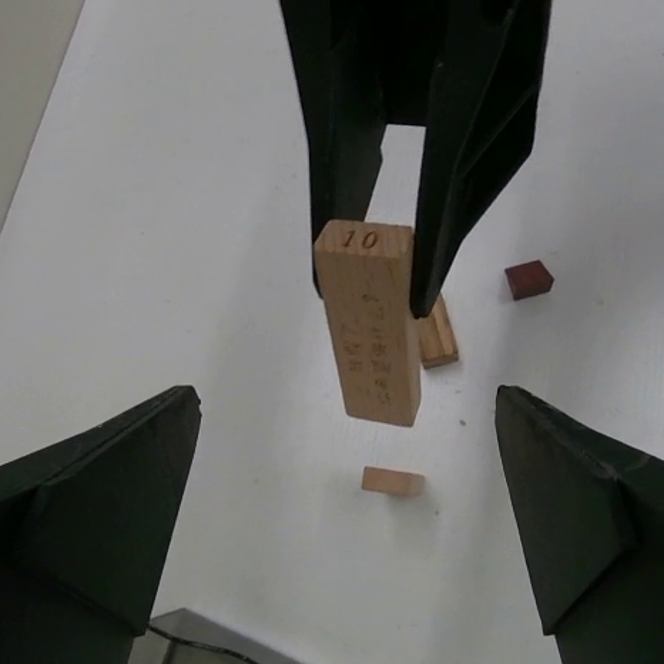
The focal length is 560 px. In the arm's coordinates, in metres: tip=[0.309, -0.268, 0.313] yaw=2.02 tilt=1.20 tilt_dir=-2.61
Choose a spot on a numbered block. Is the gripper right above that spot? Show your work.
Numbered block: at (362, 258)
Where the gripper would land: (382, 429)
Offset right in the image ≈ 0.008 m, ignoring height (the point only appears left of the landing spot because of the viewpoint)
Offset up in the image ≈ 0.036 m
Image right, in the arm's axes = (cos(yaw), sin(yaw)) = (cos(2.02), sin(2.02)) = (-0.434, 0.901)
Image up, in the arm's axes = (-sin(yaw), cos(yaw)) = (-0.901, -0.434)
Move = offset right · image right + offset up · image up = 0.008 · (-0.434, 0.901) + 0.036 · (-0.901, -0.434) = (-0.036, -0.008) m
New position = tip + move = (0.309, -0.268) + (-0.036, -0.008) = (0.273, -0.276) m
Length of the move = √((-0.036)² + (-0.008)²) = 0.037 m
Lined up (within 0.02 m)? 0.037 ≥ 0.02, so no
